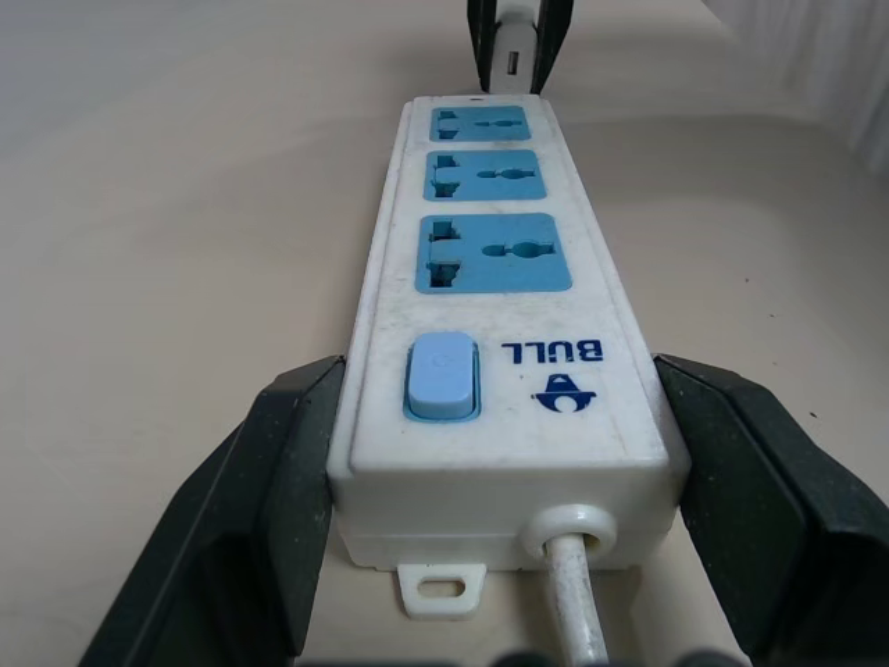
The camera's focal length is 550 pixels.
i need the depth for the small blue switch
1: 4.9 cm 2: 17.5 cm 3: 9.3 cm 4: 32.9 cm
3: 9.3 cm

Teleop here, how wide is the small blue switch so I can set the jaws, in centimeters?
1.1 cm

